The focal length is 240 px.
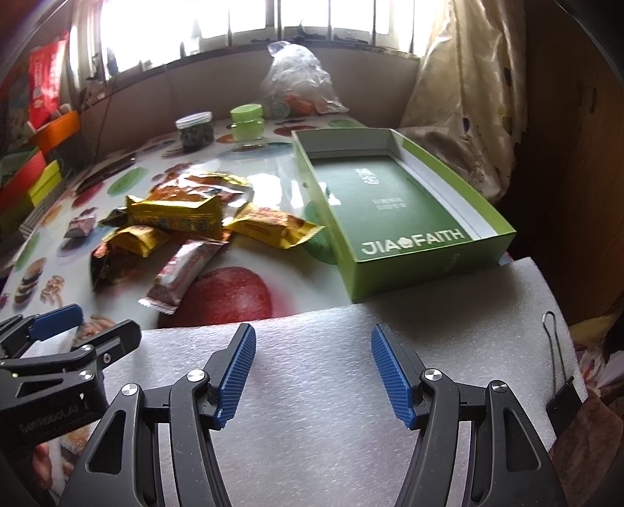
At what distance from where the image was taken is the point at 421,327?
127mm

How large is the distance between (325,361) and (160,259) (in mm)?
157

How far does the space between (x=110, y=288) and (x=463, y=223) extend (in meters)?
0.331

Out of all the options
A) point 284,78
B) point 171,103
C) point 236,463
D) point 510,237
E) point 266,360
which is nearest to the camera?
point 236,463

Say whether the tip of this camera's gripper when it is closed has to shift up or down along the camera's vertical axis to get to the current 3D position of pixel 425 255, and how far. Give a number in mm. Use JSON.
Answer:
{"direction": "up", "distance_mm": 42}

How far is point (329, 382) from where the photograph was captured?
0.361 feet

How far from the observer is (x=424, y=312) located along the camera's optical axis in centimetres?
13.4

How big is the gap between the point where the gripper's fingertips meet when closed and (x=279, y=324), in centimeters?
2.0

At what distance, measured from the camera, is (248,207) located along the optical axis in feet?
0.638

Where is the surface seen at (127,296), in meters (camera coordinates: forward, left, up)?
(0.149, 0.146, -0.025)

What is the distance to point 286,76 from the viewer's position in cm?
40.9

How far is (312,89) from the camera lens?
1.353 ft

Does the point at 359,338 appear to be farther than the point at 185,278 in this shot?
No

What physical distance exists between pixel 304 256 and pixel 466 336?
0.126 meters

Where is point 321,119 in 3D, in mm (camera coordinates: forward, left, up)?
(463, -23, 324)

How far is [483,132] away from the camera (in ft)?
1.353

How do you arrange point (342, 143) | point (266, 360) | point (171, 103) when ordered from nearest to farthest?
point (266, 360) → point (342, 143) → point (171, 103)

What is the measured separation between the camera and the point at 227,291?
0.508ft

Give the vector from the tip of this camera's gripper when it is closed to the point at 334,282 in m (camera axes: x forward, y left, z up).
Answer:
(0.030, -0.014, 0.025)

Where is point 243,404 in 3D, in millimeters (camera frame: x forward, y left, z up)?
(101, 34, -69)

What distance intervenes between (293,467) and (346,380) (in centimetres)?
5.2

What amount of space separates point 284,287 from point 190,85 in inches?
26.62

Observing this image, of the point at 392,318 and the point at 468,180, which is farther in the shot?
the point at 468,180

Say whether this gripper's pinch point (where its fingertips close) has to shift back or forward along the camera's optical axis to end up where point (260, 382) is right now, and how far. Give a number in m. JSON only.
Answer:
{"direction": "back", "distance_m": 0.020}

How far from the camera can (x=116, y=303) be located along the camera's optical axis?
0.144m

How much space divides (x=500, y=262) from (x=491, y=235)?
0.025m

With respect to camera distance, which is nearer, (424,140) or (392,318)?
(392,318)
